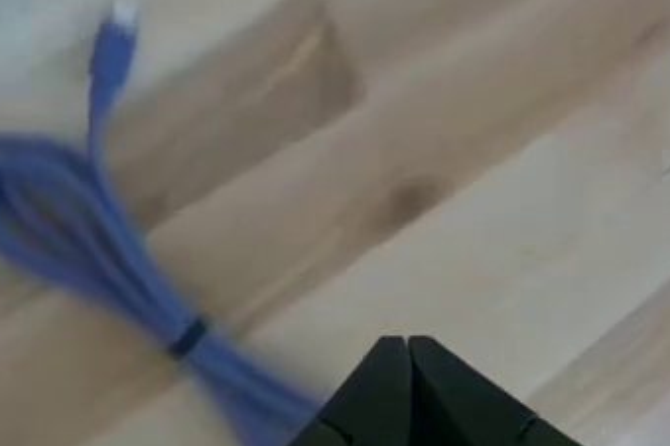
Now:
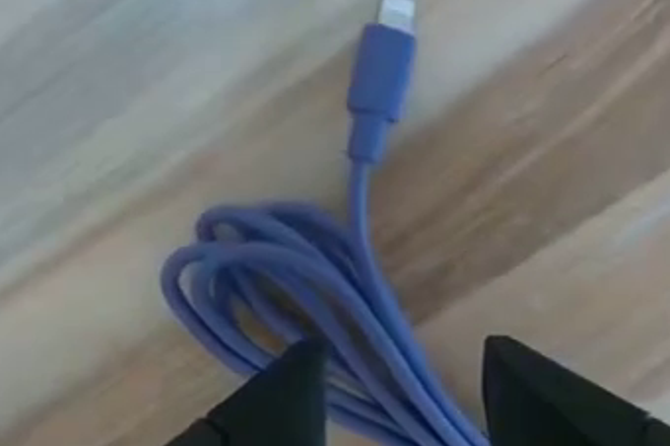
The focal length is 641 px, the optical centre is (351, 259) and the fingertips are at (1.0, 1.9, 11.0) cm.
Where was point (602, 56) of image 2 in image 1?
[259, 60]
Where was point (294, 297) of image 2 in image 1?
[50, 199]
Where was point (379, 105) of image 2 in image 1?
[111, 74]
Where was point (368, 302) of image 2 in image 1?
[107, 206]
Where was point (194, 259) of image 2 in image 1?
out of view
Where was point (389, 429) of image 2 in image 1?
[120, 303]
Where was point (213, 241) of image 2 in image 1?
out of view
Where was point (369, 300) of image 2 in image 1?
[107, 205]
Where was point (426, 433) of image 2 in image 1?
[146, 304]
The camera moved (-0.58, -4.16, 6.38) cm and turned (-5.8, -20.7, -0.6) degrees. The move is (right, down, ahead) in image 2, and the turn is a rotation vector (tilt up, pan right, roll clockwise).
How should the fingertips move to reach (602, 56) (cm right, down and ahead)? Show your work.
Match in image 1: (259, 60)
Lens distortion: small
With the camera's turn undone = (259, 60) rotated by (5.8, 20.7, 0.6) degrees = (497, -18)
Parallax in x = 497 - 602 = -105 px
Pixels from centre = 497 - 351 = 146 px
Depth = (focal length × move right - pixels from centre × move ahead) / parallax = (641 × (-0.58) - 146 × 6.38) / (-105) = (-371.78 - 931.48) / (-105) = -1303.26 / (-105) = 12.4 cm
Right of the camera = (x - centre x) × depth / focal length = (602 - 351) × 12.4 / 641 = 4.9 cm
Down from the camera = (y - centre y) × depth / focal length = (56 - 259) × 12.4 / 641 = -3.9 cm
From the fingertips = (right, down, depth) - fingertips = (4.9, -3.9, 12.4) - (1.0, 1.9, 11.0) = (3.9, -5.8, 1.4) cm
Would the fingertips close on that exact spot? no
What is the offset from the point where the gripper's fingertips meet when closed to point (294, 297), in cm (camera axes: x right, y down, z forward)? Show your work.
Match in image 1: (50, 199)
Lens distortion: small
With the camera's turn undone = (50, 199) rotated by (5.8, 20.7, 0.6) degrees = (300, 139)
Parallax in y = 139 - 297 = -158 px
Pixels from centre = 139 - 259 = -120 px
Depth = (focal length × move down - pixels from centre × move ahead) / parallax = (641 × (-4.16) - (-120) × 6.38) / (-158) = (-2666.56 - (-765.6)) / (-158) = -1900.96 / (-158) = 12.0 cm
Right of the camera = (x - centre x) × depth / focal length = (294 - 351) × 12.0 / 641 = -1.1 cm
Down from the camera = (y - centre y) × depth / focal length = (297 - 259) × 12.0 / 641 = 0.7 cm
From the fingertips = (right, down, depth) - fingertips = (-1.1, 0.7, 12.0) - (1.0, 1.9, 11.0) = (-2.1, -1.2, 1.0) cm
Would the fingertips close on that exact spot? maybe
